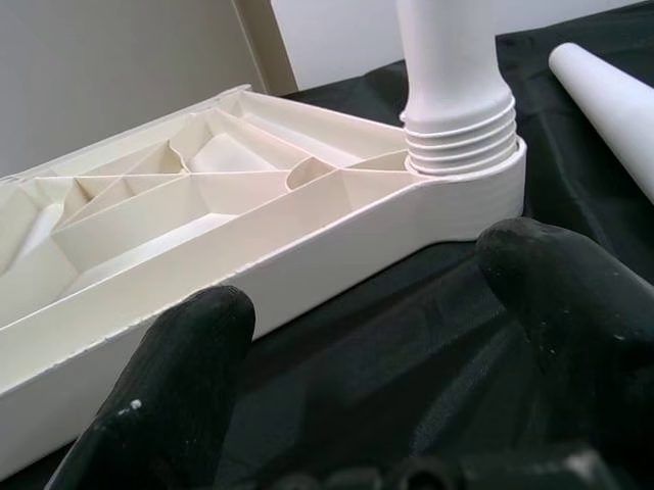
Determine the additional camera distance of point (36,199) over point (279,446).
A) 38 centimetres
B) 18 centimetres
B
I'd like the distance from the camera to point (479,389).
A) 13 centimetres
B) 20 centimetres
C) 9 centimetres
A
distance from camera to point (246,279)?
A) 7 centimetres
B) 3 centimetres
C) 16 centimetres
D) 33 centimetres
C
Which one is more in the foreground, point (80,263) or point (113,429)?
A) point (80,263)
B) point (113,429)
B
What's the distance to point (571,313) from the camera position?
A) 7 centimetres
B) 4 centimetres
A
